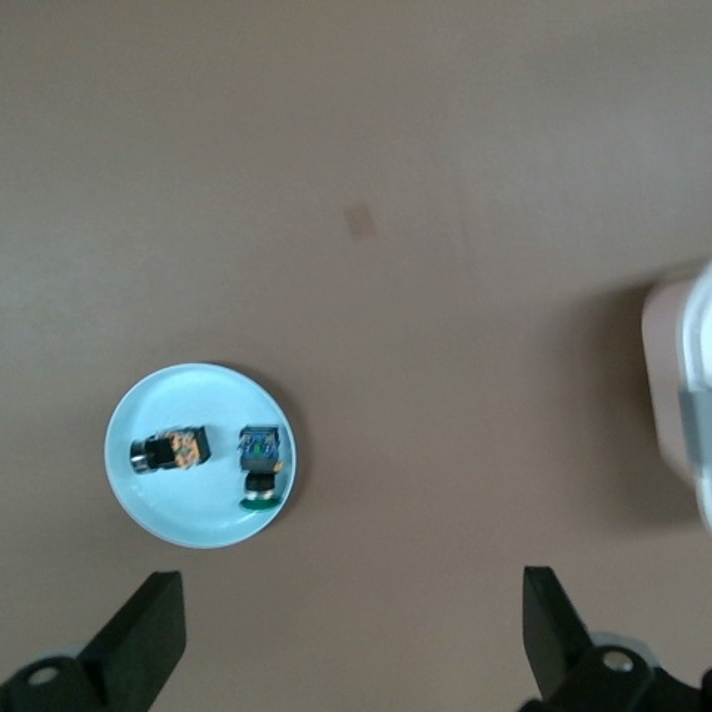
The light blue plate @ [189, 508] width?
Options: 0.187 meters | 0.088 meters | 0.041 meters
0.187 meters
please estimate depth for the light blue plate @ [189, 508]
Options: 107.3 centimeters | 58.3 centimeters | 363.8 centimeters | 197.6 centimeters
58.3 centimeters
